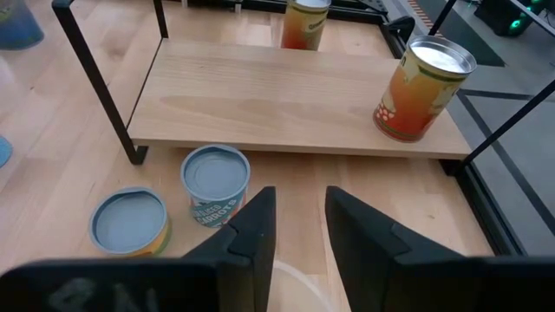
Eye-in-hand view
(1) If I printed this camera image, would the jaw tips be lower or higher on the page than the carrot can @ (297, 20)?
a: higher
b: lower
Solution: b
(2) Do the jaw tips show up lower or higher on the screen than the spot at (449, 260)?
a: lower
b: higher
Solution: b
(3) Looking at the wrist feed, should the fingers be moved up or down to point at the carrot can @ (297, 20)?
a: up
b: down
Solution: a
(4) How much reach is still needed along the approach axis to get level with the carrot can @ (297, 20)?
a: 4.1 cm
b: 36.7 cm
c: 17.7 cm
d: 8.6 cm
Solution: b
